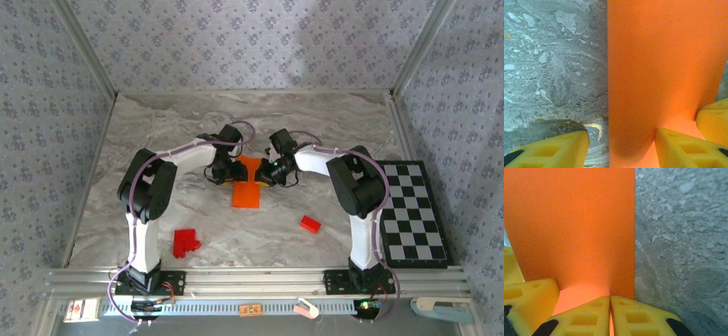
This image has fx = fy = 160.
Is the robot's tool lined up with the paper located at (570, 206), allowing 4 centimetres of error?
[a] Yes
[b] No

b

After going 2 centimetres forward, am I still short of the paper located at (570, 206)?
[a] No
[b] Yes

a

